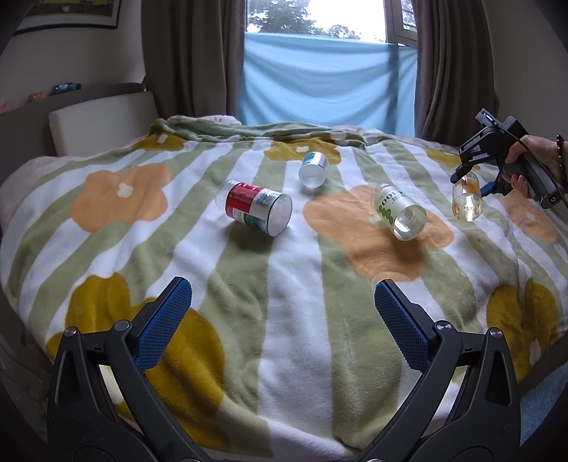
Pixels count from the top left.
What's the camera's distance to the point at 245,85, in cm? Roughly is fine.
112 centimeters
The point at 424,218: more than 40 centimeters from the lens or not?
No
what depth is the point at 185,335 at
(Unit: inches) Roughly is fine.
7 inches
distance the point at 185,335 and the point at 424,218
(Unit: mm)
358 millimeters
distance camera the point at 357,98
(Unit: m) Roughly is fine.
1.12 meters
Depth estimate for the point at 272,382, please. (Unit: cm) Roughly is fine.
16 centimeters
